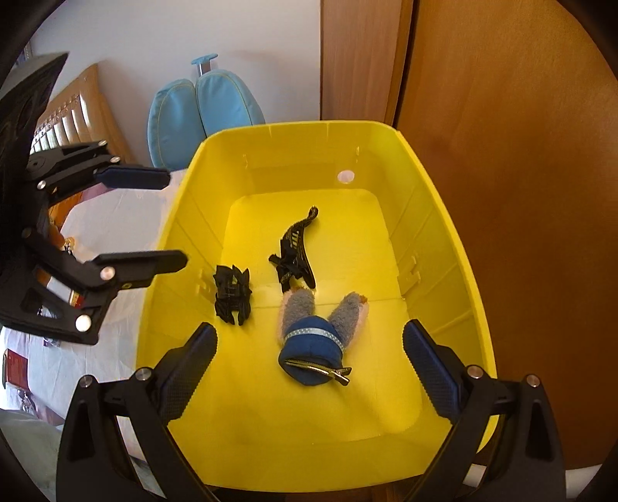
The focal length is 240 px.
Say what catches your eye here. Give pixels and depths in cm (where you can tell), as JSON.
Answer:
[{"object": "light blue padded bag", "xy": [205, 112], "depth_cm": 63.3}, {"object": "yellow plastic bin", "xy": [433, 216], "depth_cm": 18.6}, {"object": "metal clasp", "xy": [314, 368], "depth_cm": 17.9}, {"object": "wooden headboard", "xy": [77, 112]}, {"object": "bow", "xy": [296, 247], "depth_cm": 25.9}]

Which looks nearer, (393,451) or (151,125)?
(393,451)

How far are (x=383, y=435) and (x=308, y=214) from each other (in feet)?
0.910

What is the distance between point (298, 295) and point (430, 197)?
157 millimetres

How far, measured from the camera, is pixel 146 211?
34.3 centimetres

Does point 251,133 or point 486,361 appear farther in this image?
point 251,133

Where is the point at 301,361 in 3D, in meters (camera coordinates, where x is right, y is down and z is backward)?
(-0.008, 0.086, -0.182)

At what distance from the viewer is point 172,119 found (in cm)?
59.8

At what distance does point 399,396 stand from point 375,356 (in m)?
0.052

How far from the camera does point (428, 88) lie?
0.249 m

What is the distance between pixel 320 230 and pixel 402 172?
0.128 metres

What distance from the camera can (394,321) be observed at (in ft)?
0.798

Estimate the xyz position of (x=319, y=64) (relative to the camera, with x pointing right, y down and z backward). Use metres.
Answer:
(0.033, -0.858, -0.797)

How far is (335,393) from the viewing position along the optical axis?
20.6 centimetres

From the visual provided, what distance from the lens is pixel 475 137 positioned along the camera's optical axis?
0.194 m

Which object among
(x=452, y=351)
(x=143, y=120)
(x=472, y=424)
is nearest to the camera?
(x=472, y=424)

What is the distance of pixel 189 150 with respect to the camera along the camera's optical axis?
2.308ft

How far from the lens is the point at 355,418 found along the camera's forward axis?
191mm
